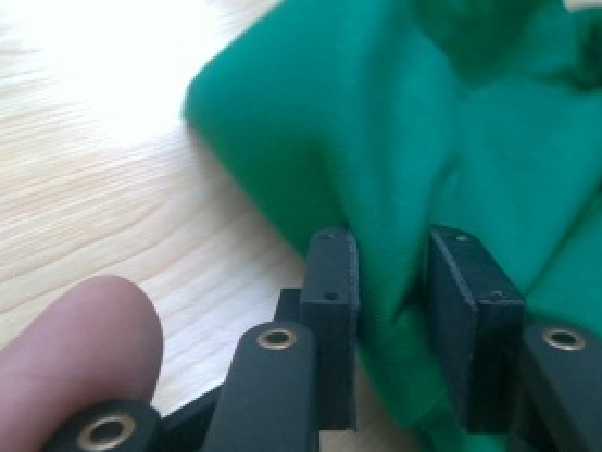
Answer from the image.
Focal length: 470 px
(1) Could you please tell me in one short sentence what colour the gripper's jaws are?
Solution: The gripper's jaws are black.
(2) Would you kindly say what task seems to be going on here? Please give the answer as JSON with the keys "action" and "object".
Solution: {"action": "grasping or handling", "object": "fabric"}
(3) Compare the depth of the point at <411, 22> and the point at <207, 118>; which is closer to the camera?
Solution: The point at <207, 118>.
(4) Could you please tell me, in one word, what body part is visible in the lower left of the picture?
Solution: Finger
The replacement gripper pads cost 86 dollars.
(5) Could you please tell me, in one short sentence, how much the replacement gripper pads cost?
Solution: The replacement gripper pads cost 86 dollars.
